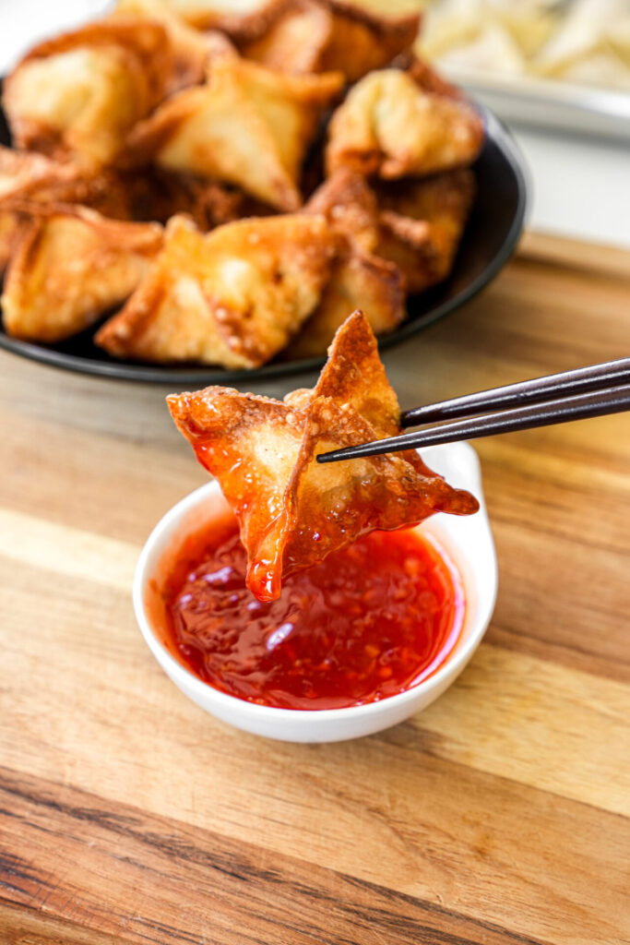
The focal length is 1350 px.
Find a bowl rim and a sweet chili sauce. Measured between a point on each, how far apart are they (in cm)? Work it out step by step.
Bowl rim: pixel (274, 711), depth ≈ 29.7 cm
Sweet chili sauce: pixel (313, 621), depth ≈ 32.5 cm
Difference in the image plane ≈ 1.9 cm
Depth difference = 32.5 − 29.7 = 2.8 cm
Total distance = √(difference in the image plane² + depth difference²) = √(1.9² + 2.8²) = 3.4 cm
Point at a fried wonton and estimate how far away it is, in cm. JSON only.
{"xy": [291, 473], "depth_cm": 29.7}
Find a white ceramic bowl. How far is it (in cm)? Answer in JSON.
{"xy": [354, 718], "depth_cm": 29.8}
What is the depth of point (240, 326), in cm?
40.4
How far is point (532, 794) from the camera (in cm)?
32.4
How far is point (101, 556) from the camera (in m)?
0.386
